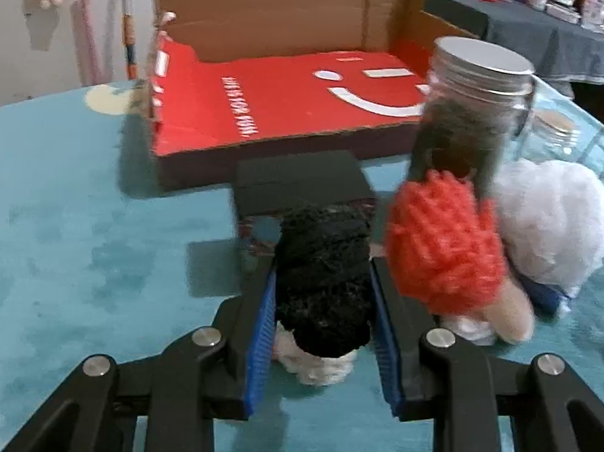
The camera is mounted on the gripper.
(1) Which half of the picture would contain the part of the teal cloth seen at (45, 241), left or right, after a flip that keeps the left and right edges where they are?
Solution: left
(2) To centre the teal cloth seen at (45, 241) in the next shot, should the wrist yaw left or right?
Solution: left
